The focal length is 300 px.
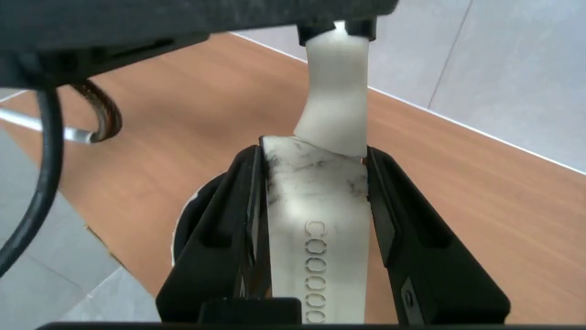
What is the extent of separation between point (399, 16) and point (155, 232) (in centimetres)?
56.0

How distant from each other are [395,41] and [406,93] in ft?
0.37

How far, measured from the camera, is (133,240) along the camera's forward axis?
45.4 centimetres

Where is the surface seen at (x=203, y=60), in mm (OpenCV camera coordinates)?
(-232, -270, 803)

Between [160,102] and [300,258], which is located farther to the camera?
[160,102]

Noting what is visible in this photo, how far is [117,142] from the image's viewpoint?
60.2 centimetres

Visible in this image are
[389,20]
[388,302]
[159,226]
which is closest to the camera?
[388,302]

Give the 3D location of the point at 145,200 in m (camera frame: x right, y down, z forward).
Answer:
(-0.244, 0.063, 0.504)

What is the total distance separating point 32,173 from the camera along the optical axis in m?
0.80

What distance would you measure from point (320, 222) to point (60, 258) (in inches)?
46.09

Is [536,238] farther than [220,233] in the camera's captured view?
Yes

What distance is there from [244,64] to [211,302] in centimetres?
77.8

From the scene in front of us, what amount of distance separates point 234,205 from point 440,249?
59 mm

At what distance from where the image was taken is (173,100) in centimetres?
69.0

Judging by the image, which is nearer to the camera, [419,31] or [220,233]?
[220,233]

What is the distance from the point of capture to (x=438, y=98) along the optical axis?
598mm

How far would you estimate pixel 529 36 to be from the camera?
44.9 cm

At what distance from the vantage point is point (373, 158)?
0.12 metres

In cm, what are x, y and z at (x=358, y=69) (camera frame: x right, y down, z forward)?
(2.5, -3.5, 11.3)

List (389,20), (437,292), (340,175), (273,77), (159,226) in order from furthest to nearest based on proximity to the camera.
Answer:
(273,77)
(389,20)
(159,226)
(340,175)
(437,292)

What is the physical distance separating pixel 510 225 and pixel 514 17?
1.016 feet

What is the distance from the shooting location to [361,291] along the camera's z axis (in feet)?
0.42

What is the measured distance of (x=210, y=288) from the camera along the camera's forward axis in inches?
2.66
